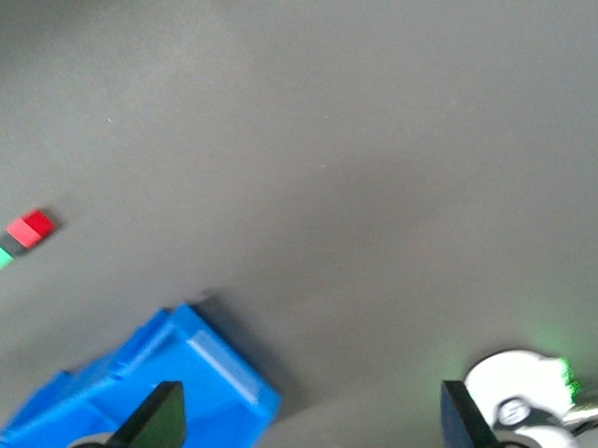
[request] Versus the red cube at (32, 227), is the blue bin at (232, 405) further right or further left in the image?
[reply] right
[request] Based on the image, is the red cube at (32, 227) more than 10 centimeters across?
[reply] no
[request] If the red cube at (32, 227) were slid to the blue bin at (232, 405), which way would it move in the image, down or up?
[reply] down
